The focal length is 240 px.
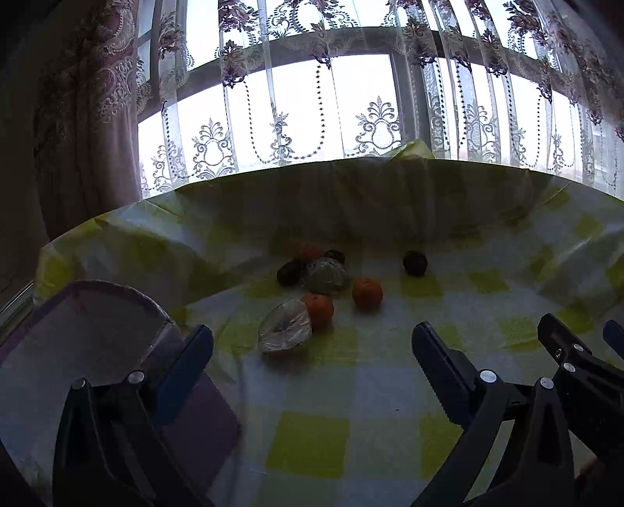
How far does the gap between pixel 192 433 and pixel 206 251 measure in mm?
315

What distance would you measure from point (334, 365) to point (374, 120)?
1.665ft

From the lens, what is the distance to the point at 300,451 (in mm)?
139

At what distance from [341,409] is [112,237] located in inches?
14.42

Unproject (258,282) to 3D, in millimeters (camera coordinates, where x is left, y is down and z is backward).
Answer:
(88, 38, -378)

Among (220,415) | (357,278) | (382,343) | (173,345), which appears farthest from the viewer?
(357,278)

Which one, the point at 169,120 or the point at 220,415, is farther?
the point at 169,120

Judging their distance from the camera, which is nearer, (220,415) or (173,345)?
(173,345)

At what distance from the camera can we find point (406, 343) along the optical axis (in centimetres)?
22.9

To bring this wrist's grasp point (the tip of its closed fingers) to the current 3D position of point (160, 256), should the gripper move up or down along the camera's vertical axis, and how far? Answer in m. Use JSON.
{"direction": "up", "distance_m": 0.039}

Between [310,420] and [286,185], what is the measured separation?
36.8 centimetres

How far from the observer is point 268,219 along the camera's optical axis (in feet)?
1.440

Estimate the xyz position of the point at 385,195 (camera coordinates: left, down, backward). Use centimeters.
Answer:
(-12.3, -11.0, -39.3)

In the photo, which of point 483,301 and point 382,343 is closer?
point 382,343

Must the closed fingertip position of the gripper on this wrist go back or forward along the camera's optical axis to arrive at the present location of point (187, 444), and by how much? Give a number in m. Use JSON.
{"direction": "back", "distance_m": 0.033}

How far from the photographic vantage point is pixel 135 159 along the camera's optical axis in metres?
0.384

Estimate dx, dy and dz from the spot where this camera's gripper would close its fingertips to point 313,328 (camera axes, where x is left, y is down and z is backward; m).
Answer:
(0.000, 0.046, -0.141)

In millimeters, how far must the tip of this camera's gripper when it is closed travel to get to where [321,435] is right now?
106

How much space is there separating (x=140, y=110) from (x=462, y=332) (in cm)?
87.8

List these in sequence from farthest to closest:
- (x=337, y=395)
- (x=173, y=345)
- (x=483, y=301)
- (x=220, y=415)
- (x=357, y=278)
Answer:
(x=357, y=278) → (x=483, y=301) → (x=337, y=395) → (x=220, y=415) → (x=173, y=345)

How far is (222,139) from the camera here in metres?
0.465

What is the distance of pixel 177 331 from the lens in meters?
0.115

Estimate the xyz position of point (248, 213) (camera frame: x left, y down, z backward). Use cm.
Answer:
(12.3, -8.6, -43.9)

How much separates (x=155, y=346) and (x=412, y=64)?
59.0 centimetres

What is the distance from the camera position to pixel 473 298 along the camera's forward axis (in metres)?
0.267

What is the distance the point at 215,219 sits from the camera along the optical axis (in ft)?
1.419

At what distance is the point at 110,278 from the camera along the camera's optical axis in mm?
249
